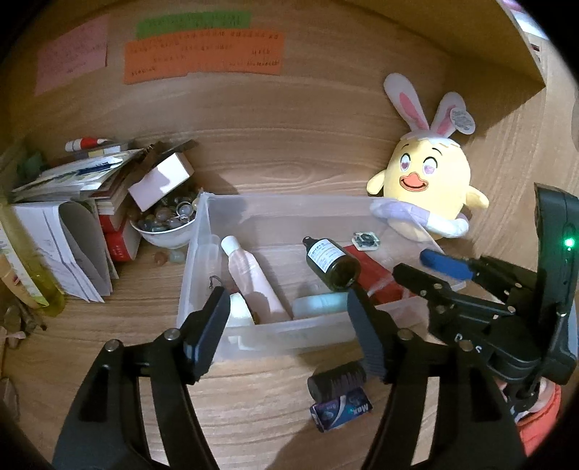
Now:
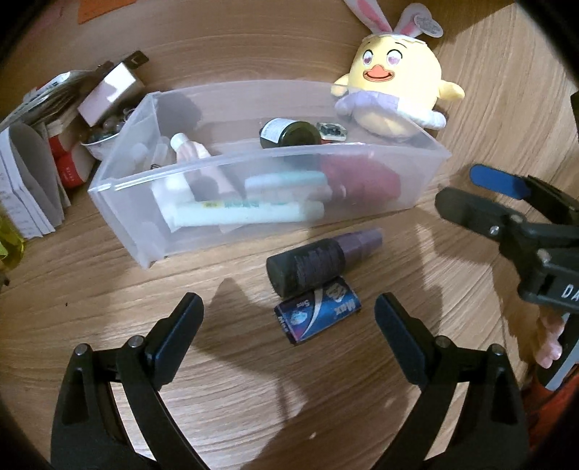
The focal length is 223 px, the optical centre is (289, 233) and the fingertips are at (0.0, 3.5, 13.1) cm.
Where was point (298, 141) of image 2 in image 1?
[343, 273]
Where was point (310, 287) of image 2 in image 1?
[338, 396]
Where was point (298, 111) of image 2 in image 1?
[338, 219]
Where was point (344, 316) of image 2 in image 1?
[359, 415]
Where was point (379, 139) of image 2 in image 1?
[407, 241]
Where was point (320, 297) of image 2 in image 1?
[344, 402]
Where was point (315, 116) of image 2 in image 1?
[353, 225]
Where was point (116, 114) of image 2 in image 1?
[168, 206]
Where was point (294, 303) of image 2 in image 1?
[325, 406]
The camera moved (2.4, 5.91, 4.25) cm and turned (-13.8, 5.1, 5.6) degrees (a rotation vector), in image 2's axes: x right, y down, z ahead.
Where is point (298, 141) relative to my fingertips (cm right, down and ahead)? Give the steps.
In image 1: (343, 273)
Lens distortion: too large to triangulate
Depth ≈ 17.5 cm
Right of the camera ≈ 0.8 cm
Down from the camera ≈ -7.7 cm
Offset = (right, down, depth) − fingertips = (0.8, -7.7, 17.5) − (0.0, 3.5, 13.1) = (0.8, -11.2, 4.4) cm
Would the fingertips close on that exact spot? no
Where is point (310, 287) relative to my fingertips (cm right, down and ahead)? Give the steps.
In image 1: (338, 396)
Lens distortion: too large to triangulate
Depth ≈ 12.8 cm
Right of the camera = (x − centre x) × depth / focal length = (310 − 289) × 12.8 / 223 = 1.2 cm
Down from the camera = (y − centre y) × depth / focal length = (287 − 233) × 12.8 / 223 = 3.1 cm
Offset = (right, down, depth) − fingertips = (1.2, 3.1, 12.8) − (0.0, 3.5, 13.1) = (1.2, -0.4, -0.3) cm
Would the fingertips close on that exact spot? yes
